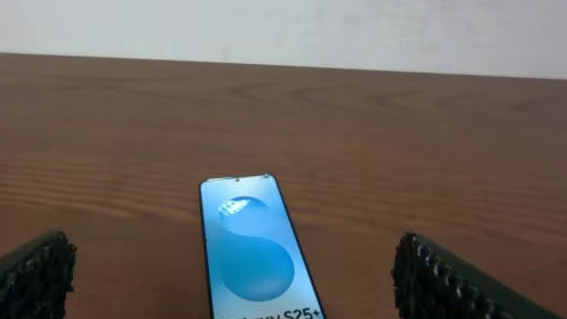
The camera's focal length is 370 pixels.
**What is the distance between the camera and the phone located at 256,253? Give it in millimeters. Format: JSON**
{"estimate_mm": 286}

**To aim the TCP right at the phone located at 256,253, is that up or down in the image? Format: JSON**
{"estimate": "down"}

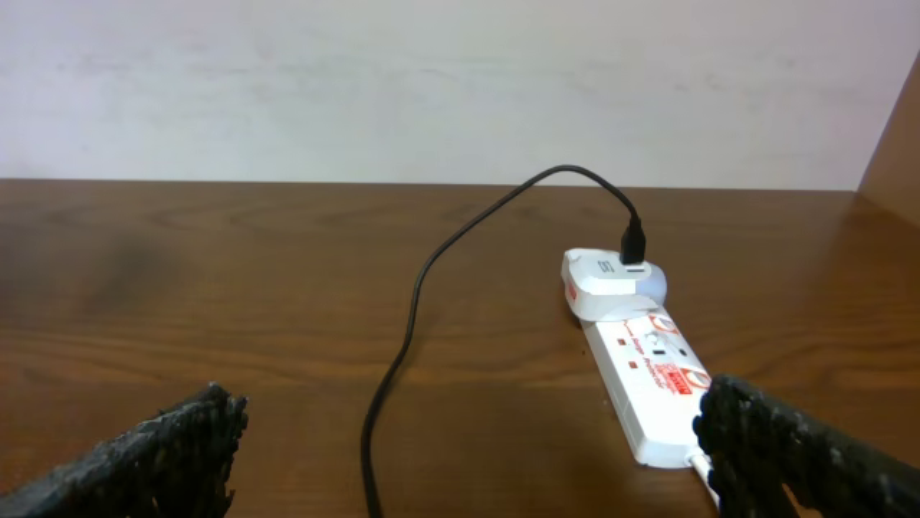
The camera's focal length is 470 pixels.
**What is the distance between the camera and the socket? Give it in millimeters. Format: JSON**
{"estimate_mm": 291}

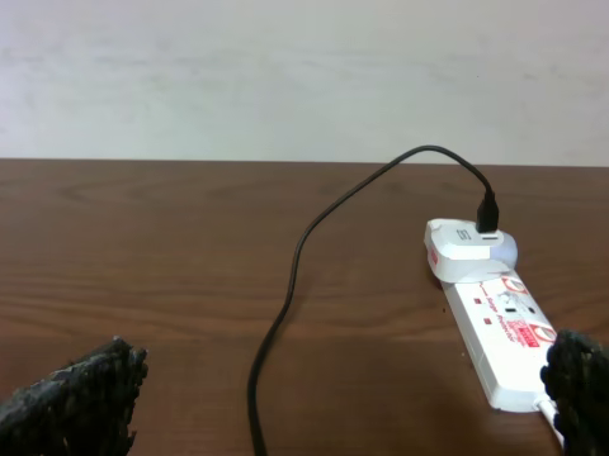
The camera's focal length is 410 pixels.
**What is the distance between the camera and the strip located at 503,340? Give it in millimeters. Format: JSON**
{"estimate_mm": 289}

